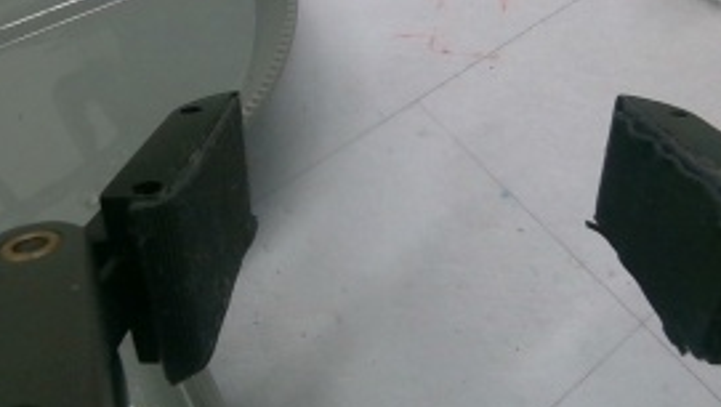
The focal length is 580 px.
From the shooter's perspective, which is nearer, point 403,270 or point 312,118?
point 403,270

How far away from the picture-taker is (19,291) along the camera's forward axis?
6.8 centimetres

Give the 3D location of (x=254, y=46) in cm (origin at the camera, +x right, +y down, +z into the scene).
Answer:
(-3.6, -5.3, 19.5)

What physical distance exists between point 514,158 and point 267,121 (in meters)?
0.078

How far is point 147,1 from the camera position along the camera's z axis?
0.686ft

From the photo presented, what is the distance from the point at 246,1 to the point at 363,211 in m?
0.094

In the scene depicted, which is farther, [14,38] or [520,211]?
[14,38]

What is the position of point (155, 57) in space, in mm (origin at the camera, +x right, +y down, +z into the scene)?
(-69, -49, 197)

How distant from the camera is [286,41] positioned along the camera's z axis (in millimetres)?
154

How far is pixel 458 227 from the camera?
0.164m

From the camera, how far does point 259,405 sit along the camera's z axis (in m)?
0.143

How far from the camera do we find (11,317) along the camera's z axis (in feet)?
0.211

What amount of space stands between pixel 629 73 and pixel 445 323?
0.107 metres

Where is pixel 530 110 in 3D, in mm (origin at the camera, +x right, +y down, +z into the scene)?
(55, -30, 182)

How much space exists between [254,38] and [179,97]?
32 mm

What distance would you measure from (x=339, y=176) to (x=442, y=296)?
0.156 feet

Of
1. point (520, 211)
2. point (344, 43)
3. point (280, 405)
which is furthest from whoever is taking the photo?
point (344, 43)

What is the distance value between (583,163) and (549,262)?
1.39 inches

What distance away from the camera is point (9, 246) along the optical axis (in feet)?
0.251

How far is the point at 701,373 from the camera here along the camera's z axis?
141mm

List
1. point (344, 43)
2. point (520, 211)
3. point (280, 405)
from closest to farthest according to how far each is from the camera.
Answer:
1. point (280, 405)
2. point (520, 211)
3. point (344, 43)

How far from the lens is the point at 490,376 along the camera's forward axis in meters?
0.144
